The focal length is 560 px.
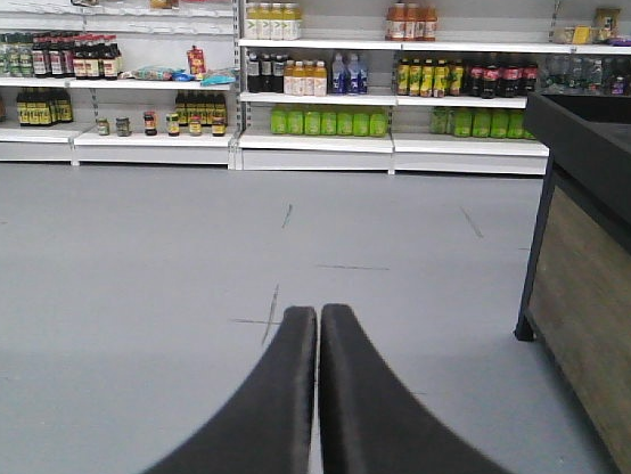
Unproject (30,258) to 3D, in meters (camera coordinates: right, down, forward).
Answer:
(-1.082, 0.079, 2.161)

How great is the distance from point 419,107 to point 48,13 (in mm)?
2233

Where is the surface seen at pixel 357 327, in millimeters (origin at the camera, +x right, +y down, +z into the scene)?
(8, 16, 103)

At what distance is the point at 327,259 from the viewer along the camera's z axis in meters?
2.192

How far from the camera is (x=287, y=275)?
81.66 inches

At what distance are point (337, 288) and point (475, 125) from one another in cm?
174.7

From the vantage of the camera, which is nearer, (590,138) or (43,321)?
(590,138)

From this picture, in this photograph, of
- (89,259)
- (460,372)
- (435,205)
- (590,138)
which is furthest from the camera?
(435,205)

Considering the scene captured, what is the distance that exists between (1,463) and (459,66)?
2774mm

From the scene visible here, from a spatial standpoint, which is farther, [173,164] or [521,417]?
[173,164]

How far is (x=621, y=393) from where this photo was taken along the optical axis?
1146mm

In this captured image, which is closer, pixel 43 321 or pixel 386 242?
pixel 43 321

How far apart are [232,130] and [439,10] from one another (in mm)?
1373

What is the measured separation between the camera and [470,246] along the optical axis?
2319 mm

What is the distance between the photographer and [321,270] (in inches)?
82.89

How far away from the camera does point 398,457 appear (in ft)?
0.222

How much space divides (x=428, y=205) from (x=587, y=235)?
143.9 cm

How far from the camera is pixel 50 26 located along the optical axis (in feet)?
10.658

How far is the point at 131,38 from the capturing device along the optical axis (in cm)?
327.9

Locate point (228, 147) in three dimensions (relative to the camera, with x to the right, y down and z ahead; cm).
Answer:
(-48.8, -50.1, 312.7)

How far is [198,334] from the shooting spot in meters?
1.724

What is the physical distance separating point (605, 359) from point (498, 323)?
1.964 ft

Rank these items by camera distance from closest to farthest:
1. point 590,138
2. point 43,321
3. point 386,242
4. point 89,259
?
point 590,138 → point 43,321 → point 89,259 → point 386,242
